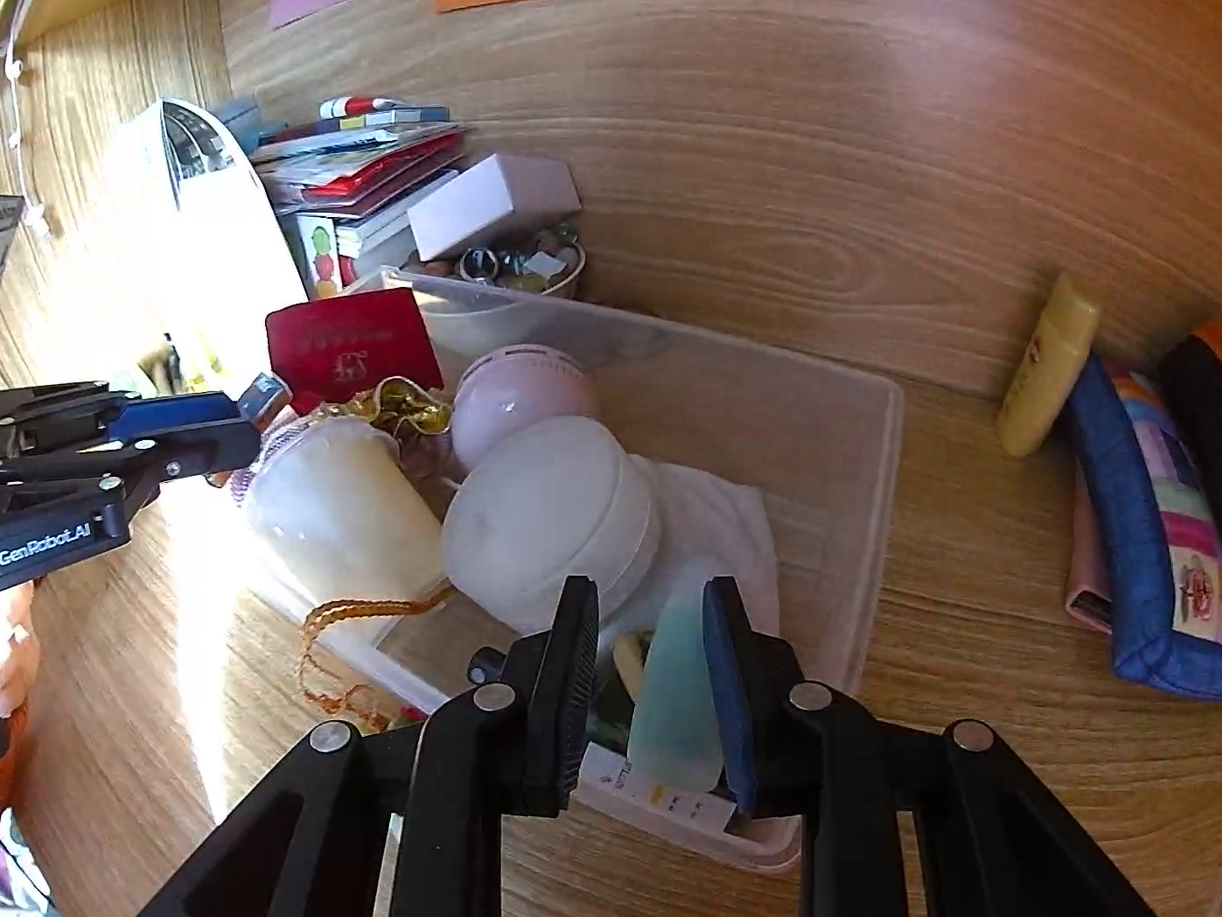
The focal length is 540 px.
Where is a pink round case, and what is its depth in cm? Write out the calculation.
Position in the image: (518, 400)
Opposite edges: (450, 423), (581, 368)
Apparent span = √((581 - 450)² + (423 - 368)²) = 142 px
Physical span ≈ 5.5 cm
Depth = focal length · physical span / apparent span = 540 · 5.5 / 142 = 20.9 cm
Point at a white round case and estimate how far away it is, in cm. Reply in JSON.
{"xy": [548, 528], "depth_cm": 14.0}
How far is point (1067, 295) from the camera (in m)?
0.191
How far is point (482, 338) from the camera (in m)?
0.256
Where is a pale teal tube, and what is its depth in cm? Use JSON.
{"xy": [679, 689], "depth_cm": 10.7}
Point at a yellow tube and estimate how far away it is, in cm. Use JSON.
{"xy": [1046, 369], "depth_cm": 21.3}
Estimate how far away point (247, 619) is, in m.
0.185
